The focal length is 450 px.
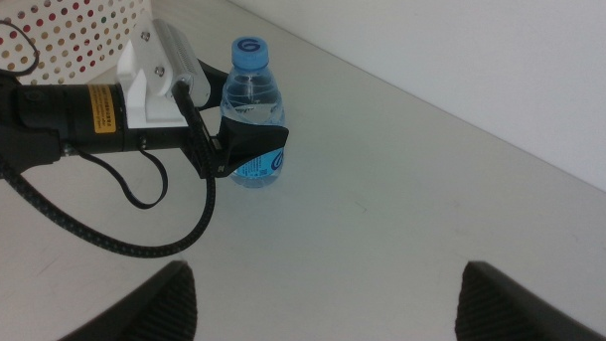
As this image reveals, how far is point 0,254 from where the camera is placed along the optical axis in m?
0.426

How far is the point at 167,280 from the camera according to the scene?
10.1cm

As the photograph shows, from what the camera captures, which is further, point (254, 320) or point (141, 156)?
point (141, 156)

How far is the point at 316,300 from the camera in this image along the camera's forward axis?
1.380 feet

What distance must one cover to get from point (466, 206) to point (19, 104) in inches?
17.19

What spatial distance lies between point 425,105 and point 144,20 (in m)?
0.411

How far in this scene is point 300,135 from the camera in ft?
1.872

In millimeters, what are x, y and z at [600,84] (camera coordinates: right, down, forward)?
(310, -90, 468)

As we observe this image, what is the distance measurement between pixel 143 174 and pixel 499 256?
393 millimetres

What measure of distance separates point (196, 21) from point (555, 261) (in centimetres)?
60.3

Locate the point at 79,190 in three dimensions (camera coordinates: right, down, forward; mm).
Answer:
(-239, 21, 486)

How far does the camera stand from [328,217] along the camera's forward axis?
48.7cm

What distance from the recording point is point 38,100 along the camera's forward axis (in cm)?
32.4

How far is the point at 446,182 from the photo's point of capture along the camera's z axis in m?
0.532

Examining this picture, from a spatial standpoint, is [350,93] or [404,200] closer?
[404,200]

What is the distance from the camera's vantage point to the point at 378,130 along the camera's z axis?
0.587 meters

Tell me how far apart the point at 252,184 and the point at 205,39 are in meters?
0.305

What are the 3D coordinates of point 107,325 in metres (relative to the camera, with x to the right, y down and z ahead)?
(-0.036, 0.028, 0.083)

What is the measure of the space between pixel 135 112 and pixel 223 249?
0.170m

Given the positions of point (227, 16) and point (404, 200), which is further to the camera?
point (227, 16)

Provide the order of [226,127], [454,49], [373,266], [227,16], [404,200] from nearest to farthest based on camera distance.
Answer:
[226,127] → [373,266] → [404,200] → [454,49] → [227,16]

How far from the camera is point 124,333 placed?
0.264ft

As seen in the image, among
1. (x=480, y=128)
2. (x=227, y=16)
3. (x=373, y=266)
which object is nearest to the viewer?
(x=373, y=266)
